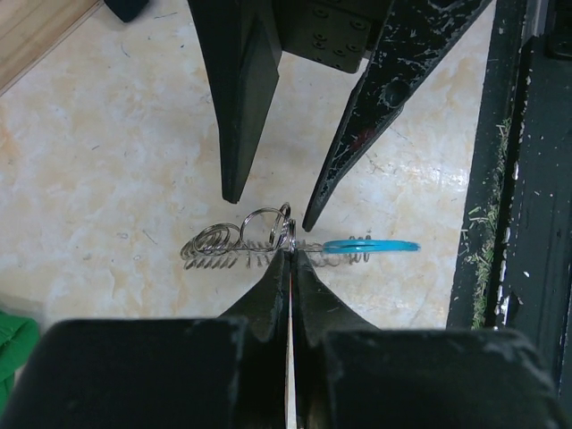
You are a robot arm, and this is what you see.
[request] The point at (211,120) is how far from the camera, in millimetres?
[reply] Approximately 340 millimetres.
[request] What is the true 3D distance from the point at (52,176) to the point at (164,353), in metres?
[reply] Just about 0.373 metres.
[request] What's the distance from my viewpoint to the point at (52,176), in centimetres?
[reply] The camera is 33.2 centimetres from the point at (52,176).
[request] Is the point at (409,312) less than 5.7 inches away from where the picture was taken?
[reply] No.
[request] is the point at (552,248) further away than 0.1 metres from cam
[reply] Yes.
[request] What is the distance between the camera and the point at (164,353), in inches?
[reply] Close to 1.3 inches.
